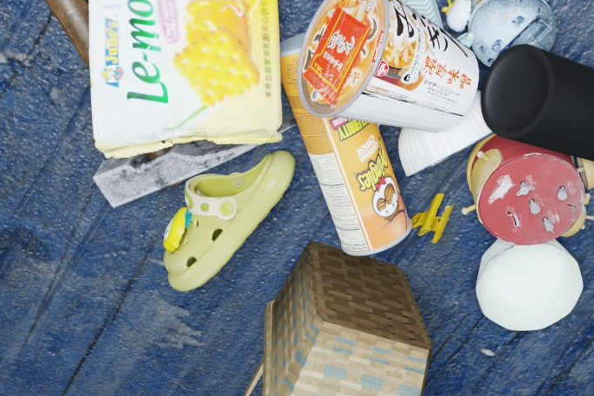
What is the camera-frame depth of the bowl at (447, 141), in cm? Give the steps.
Edges: (398, 156), (483, 116)
True size across the line of sight ≈ 9.2 cm
Size in pixels = √((483 − 398)² + (156 − 116)²) = 94 px
Focal length ≈ 790 px
Depth = focal length × true size ÷ size in pixels = 790 × 9.2 ÷ 94 = 77.3 cm
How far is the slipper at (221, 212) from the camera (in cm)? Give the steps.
Edges: (286, 150), (171, 287)
True size across the line of sight ≈ 18.3 cm
Size in pixels = √((286 − 171)² + (287 − 150)²) = 179 px
Depth = focal length × true size ÷ size in pixels = 790 × 18.3 ÷ 179 = 80.8 cm
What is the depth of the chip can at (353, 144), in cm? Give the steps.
Edges: (302, 33), (384, 251)
True size across the line of sight ≈ 22.8 cm
Size in pixels = √((384 − 302)² + (251 − 33)²) = 233 px
Depth = focal length × true size ÷ size in pixels = 790 × 22.8 ÷ 233 = 77.3 cm
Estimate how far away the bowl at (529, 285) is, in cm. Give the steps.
Edges: (475, 287), (583, 287)
True size across the line of sight ≈ 12.1 cm
Size in pixels = 583 − 475 = 108 px
Depth = focal length × true size ÷ size in pixels = 790 × 12.1 ÷ 108 = 88.5 cm
